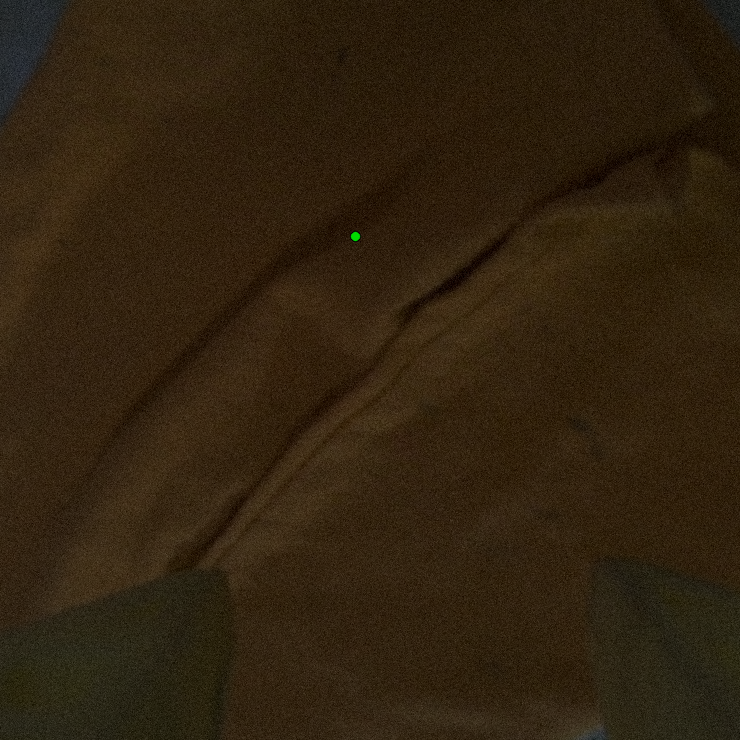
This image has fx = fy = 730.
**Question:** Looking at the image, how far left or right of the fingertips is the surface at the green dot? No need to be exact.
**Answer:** Left by 1 cm

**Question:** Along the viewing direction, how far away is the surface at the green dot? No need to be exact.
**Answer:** 15 cm

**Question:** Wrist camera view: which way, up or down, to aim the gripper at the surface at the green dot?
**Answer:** Up

